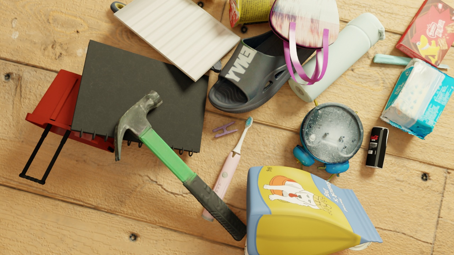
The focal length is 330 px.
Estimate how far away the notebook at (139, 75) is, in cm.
59.9
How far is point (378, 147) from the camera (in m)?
0.630
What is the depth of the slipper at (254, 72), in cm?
61.9
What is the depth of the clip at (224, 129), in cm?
66.2
